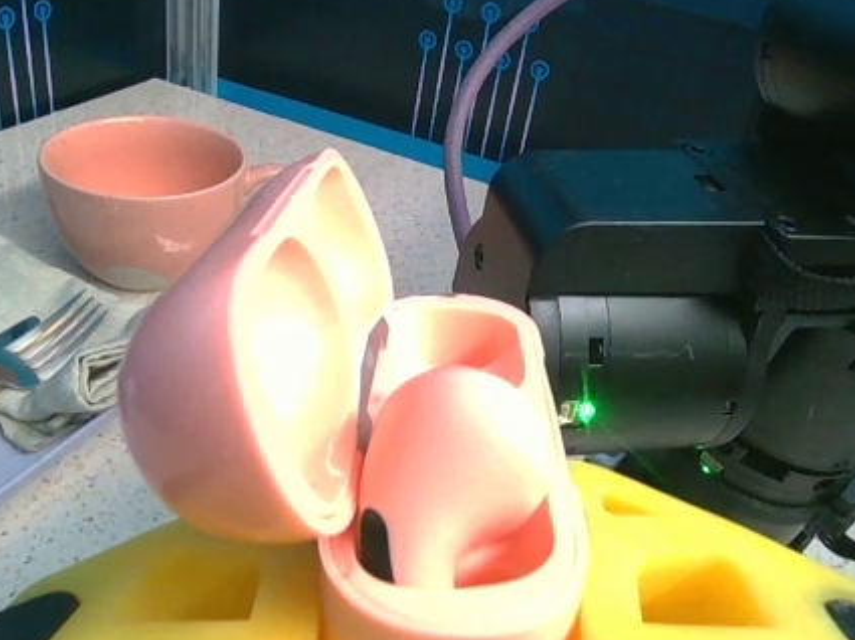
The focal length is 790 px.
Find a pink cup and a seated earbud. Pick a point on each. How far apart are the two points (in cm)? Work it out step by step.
Pink cup: at (121, 222), depth ≈ 42.4 cm
Seated earbud: at (457, 459), depth ≈ 6.8 cm
Offset across the image ≈ 17.4 cm
Depth offset = 42.4 − 6.8 = 35.6 cm
Straight-line distance = √(offset across the image² + depth offset²) = √(17.4² + 35.6²) = 39.6 cm
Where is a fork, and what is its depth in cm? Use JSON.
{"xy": [49, 347], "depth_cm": 38.2}
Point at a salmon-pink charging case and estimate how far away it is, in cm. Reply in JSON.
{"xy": [242, 379], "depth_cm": 6.0}
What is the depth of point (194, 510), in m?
0.07
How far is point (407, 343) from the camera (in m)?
0.09
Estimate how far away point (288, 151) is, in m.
0.67
